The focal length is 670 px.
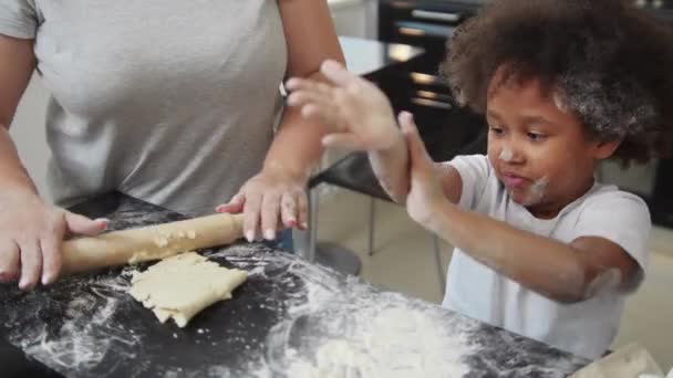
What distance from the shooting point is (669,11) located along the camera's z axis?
2.28m

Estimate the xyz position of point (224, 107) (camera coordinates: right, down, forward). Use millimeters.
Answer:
(-165, -120, 982)

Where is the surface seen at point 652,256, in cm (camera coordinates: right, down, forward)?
(110, 24, 231)

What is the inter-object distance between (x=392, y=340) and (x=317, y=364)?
9 cm

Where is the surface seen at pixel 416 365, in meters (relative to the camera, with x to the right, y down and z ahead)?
(0.08, 0.19, 0.71)

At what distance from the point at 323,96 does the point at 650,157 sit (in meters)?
0.52

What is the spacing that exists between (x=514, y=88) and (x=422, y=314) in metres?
0.31

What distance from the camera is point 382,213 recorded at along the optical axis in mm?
2709

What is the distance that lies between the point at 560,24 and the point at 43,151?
1.70 metres

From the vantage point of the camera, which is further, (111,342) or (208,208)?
(208,208)

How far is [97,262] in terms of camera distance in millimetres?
868

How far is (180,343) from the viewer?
747 mm

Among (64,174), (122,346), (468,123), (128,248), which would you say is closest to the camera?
(122,346)

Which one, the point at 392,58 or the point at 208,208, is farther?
the point at 392,58

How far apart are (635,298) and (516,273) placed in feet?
5.04

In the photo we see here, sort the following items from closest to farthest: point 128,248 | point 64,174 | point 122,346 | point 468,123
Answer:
point 122,346, point 128,248, point 64,174, point 468,123

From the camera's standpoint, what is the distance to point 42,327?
784 mm

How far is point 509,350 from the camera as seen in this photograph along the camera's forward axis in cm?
71

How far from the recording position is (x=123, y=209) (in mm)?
1031

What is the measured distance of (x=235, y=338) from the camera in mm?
752

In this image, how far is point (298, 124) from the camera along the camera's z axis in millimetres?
1042

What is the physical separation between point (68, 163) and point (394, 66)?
1.19m

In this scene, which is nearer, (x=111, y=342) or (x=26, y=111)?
(x=111, y=342)
